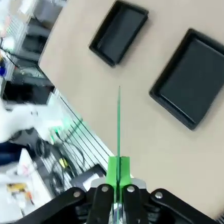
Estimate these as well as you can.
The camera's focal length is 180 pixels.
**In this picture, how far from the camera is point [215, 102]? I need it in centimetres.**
About 34.9 centimetres.

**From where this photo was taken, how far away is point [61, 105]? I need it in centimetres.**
Depth: 93.8 centimetres.

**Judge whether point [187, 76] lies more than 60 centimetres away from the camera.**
No.

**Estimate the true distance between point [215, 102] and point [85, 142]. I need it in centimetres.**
The distance is about 60.1 centimetres.

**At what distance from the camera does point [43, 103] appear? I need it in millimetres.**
2533 millimetres from the camera.

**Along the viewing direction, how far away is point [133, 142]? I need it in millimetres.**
I'd say 486 millimetres.

